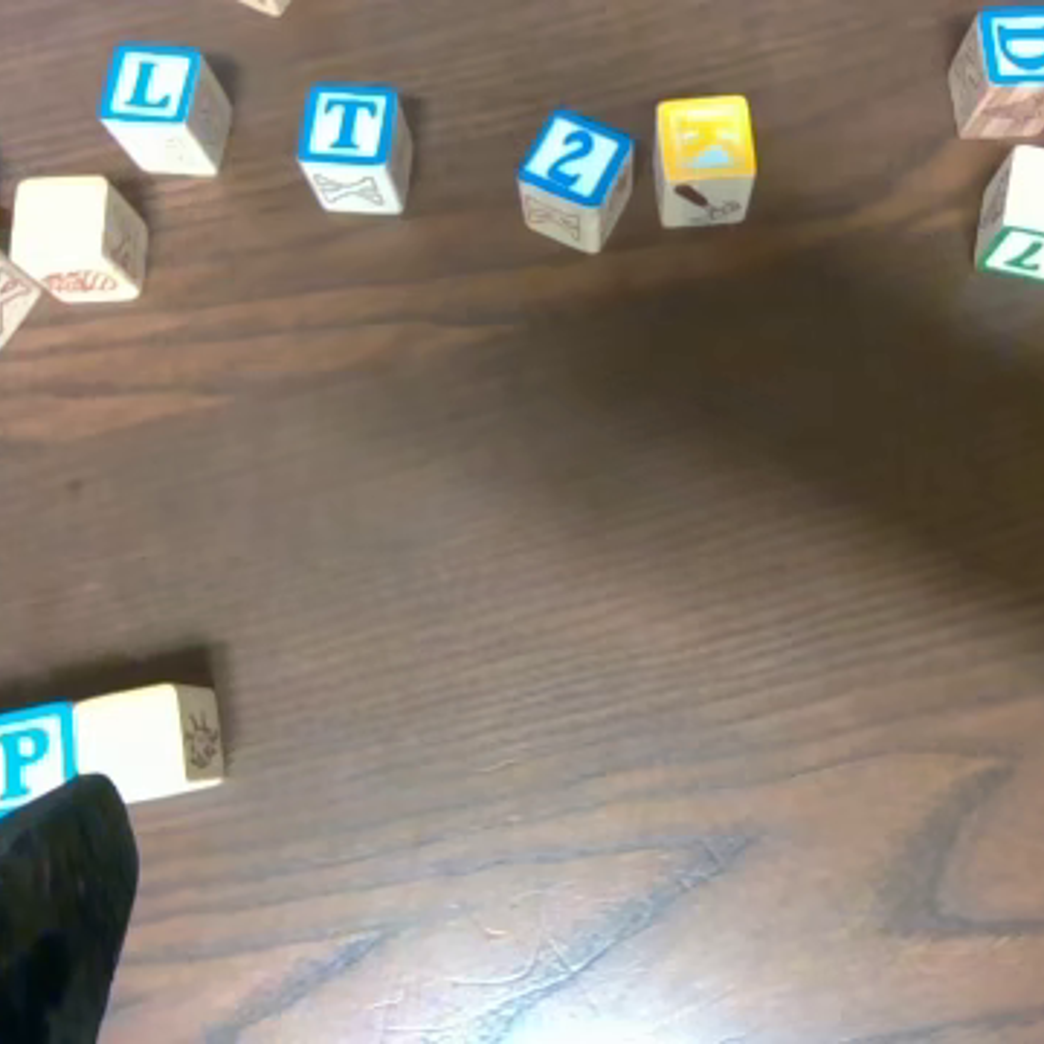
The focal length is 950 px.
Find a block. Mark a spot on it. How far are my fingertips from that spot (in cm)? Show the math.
Where the fingertips would meet: at (595, 864), depth ≈ 9.5 cm
Block: at (358, 140), depth ≈ 31.0 cm
Forward = object depth - fingertip depth = 31.0 - 9.5 = 21.5 cm
Right of the fingertips ≈ -7.9 cm
Down from the fingertips ≈ -16.0 cm
Straight-line distance = √(forward² + right² + down²) = √(21.5² + (-7.9)² + (-16.0)²) = 27.9 cm
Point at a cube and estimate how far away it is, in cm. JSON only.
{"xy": [163, 114], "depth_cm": 31.3}
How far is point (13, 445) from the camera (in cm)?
31.9
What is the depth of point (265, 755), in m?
0.294
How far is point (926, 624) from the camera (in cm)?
30.1
